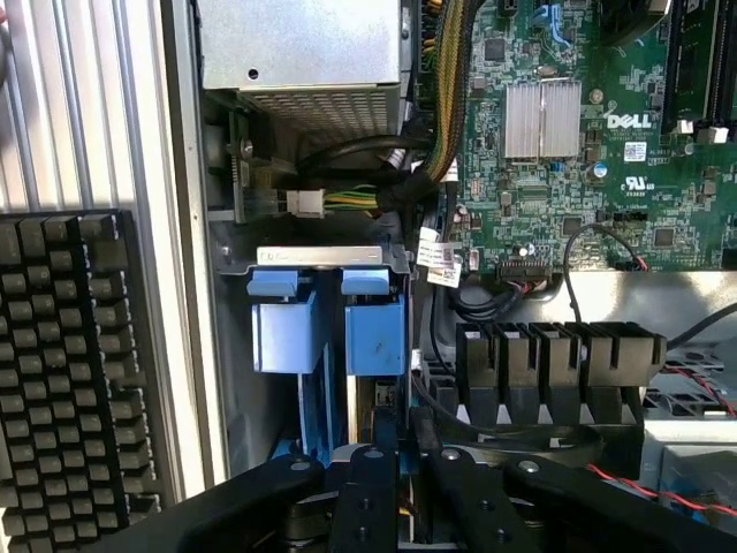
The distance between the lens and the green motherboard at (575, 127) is 10.6 inches.
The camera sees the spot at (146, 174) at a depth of 12.6 inches.
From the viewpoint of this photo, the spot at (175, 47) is 5.4 inches away.
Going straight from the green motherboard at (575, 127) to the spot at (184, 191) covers 9.0 inches.
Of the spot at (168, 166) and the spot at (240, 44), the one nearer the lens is the spot at (240, 44).
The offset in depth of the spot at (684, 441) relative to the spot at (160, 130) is -3.5 inches.
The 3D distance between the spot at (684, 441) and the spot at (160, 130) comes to 14.5 inches.
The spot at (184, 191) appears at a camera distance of 5.7 inches.
